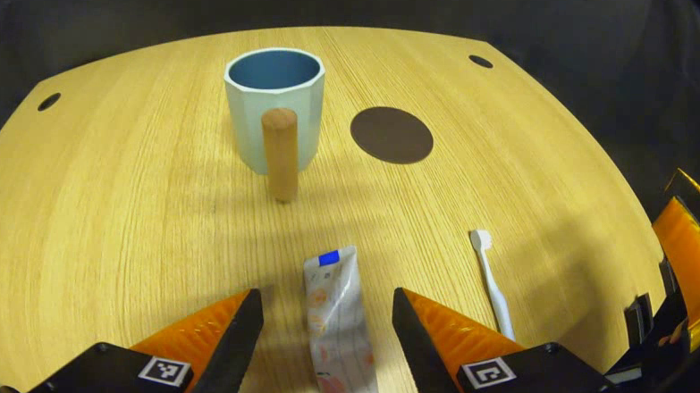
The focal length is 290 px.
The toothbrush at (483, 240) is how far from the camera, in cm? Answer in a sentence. Along the camera's viewing axis, the toothbrush at (483, 240) is 20.8 cm out.
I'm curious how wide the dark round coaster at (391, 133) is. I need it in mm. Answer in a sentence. From the image, the width of the dark round coaster at (391, 133) is estimated at 89 mm.
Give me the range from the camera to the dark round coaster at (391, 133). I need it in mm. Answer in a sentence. The distance between the lens and the dark round coaster at (391, 133) is 286 mm.
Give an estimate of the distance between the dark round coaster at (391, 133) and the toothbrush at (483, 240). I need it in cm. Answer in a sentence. The Euclidean distance from the dark round coaster at (391, 133) to the toothbrush at (483, 240) measures 15.1 cm.
